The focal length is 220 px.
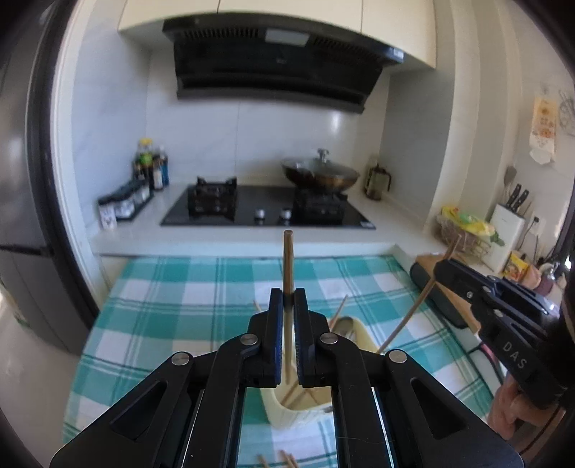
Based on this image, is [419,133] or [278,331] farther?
[419,133]

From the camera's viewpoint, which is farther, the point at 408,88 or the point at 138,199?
the point at 408,88

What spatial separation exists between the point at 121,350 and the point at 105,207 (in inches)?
17.88

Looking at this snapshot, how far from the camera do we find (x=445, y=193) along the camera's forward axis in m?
0.743

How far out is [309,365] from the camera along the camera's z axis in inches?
2.71

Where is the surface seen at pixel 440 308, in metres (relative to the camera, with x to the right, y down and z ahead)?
(0.405, 0.183, 0.455)

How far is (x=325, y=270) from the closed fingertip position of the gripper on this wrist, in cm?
50.8

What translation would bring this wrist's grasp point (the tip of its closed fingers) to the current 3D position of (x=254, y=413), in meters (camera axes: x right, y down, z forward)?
(-0.050, 0.243, 0.141)

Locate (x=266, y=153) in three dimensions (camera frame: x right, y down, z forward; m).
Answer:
(-0.096, -0.423, 1.046)

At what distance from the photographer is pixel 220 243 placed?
59.6cm

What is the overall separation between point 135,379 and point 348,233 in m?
0.706

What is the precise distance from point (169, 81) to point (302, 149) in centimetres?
77.2

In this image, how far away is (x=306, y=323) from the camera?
0.091m

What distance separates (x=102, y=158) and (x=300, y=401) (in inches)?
35.00

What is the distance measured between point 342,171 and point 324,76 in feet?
1.457

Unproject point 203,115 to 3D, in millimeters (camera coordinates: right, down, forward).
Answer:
(-392, -587, 890)

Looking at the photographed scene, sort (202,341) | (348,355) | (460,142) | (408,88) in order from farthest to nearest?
1. (408,88)
2. (460,142)
3. (202,341)
4. (348,355)

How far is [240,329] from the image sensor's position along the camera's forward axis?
422 millimetres

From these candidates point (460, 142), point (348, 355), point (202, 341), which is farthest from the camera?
point (460, 142)

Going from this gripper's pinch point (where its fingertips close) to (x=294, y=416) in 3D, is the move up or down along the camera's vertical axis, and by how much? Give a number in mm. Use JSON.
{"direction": "down", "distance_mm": 169}

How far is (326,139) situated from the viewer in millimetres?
1052

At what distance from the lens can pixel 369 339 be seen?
288 mm

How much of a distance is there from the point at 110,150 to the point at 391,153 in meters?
1.283

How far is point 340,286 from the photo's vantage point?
1.876 ft

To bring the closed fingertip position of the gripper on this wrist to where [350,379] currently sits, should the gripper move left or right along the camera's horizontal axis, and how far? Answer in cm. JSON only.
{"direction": "right", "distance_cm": 2.1}

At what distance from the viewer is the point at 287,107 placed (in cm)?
94.2

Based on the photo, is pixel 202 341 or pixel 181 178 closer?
pixel 202 341
